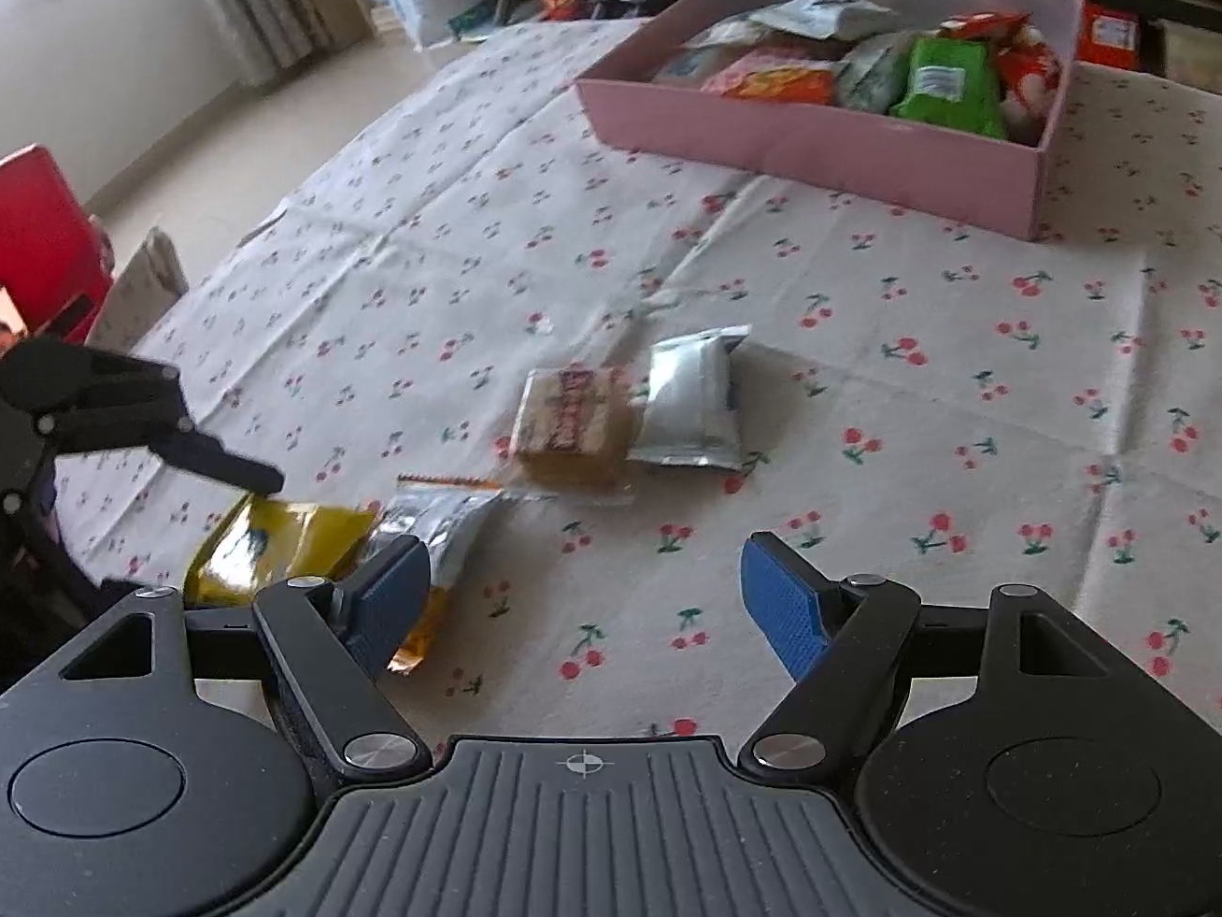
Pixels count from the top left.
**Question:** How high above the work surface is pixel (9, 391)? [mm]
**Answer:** 117 millimetres

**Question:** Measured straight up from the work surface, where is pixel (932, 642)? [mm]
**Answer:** 103 millimetres

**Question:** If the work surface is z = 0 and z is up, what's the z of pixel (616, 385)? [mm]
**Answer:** 17 millimetres

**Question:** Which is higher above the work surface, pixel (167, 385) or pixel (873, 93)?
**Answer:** pixel (167, 385)

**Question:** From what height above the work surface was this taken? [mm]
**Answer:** 195 millimetres

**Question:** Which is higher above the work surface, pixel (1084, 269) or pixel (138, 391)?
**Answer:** pixel (138, 391)

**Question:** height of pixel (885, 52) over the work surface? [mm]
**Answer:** 34 millimetres

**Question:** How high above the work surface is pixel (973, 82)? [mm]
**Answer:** 46 millimetres

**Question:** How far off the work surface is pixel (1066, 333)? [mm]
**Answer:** 0 millimetres

